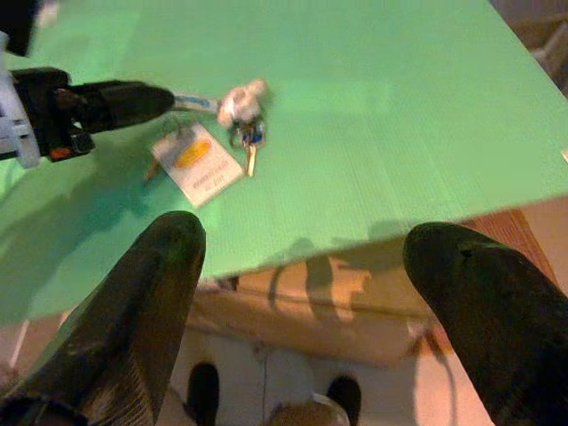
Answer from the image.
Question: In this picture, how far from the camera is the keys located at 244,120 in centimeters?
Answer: Estimated at 31.1 cm.

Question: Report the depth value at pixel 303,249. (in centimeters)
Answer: Estimated at 25.3 cm.

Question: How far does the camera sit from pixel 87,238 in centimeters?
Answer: 29.7 cm or so.

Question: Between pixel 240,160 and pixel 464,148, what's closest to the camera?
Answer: It's pixel 464,148.

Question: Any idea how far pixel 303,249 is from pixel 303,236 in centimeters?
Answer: roughly 1.0 cm

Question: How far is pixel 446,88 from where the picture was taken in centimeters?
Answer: Its depth is about 29.4 cm.

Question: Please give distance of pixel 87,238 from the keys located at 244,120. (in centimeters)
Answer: 16.6 cm or so.

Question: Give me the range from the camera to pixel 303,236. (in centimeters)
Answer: Around 25.8 cm.

